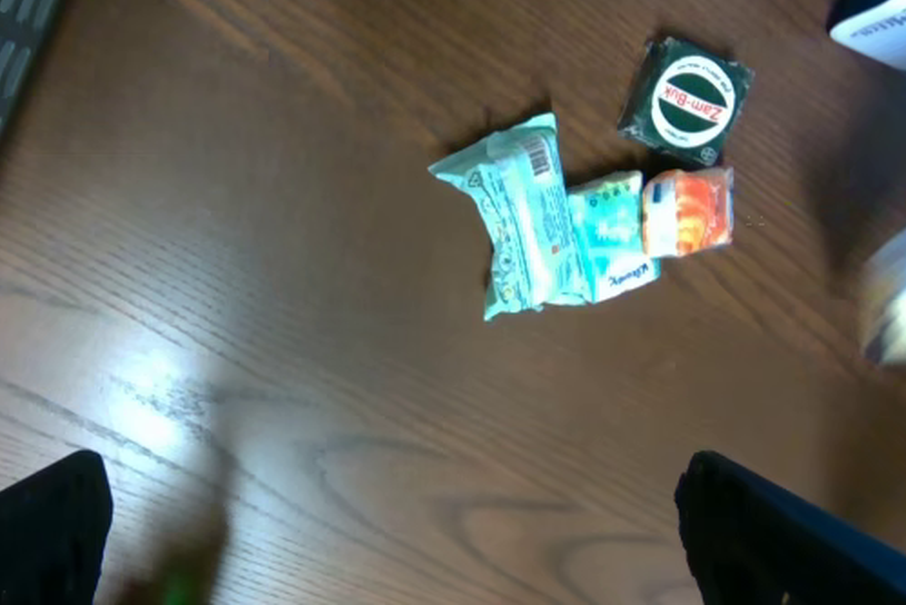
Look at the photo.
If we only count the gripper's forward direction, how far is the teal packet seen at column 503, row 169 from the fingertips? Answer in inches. 10.5
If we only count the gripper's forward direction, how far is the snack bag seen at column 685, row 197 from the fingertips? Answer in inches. 10.7
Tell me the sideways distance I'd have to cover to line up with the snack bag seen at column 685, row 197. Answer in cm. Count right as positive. +18.0
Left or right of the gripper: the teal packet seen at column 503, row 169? right
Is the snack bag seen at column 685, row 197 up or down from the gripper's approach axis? down
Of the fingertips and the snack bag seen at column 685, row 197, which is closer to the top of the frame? the snack bag seen at column 685, row 197
